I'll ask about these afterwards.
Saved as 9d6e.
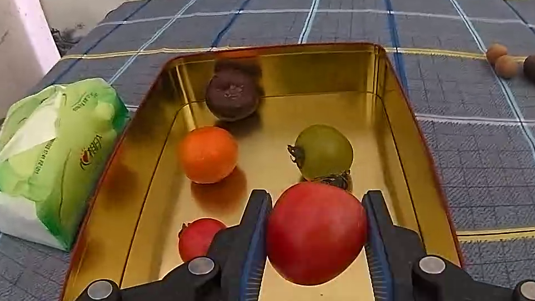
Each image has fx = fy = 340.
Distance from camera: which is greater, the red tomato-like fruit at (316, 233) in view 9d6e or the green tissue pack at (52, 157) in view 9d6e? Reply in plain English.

Of the red tomato-like fruit at (316, 233) in view 9d6e and the green tissue pack at (52, 157) in view 9d6e, the one farther from the camera is the green tissue pack.

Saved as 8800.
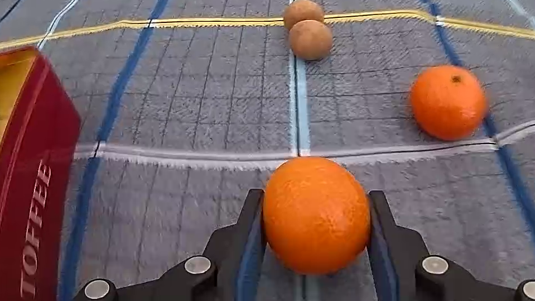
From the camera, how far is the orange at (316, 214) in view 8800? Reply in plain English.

From where the picture was taken, the orange at (316, 214) in view 8800 is about 97mm away.

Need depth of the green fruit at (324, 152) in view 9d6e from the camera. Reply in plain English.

The estimated depth of the green fruit at (324, 152) in view 9d6e from the camera is 200mm.

